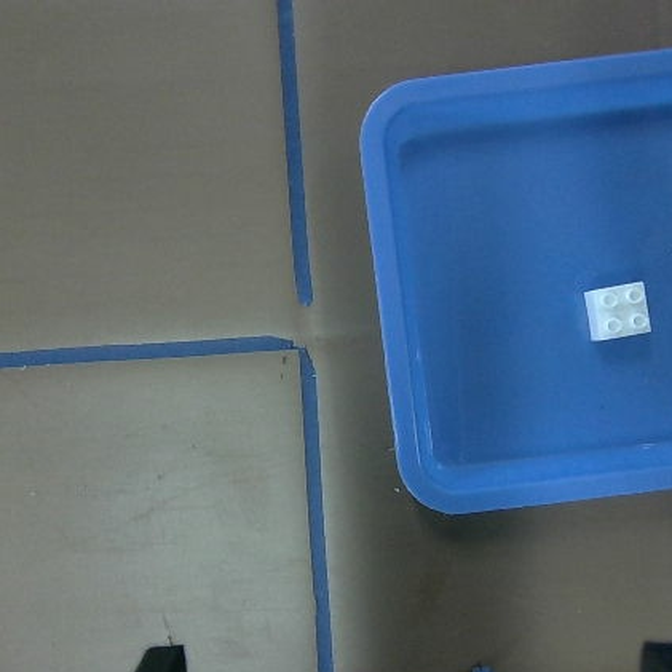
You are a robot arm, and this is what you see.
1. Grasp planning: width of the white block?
0.038 metres, roughly.
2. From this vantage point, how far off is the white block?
Close to 0.463 metres.
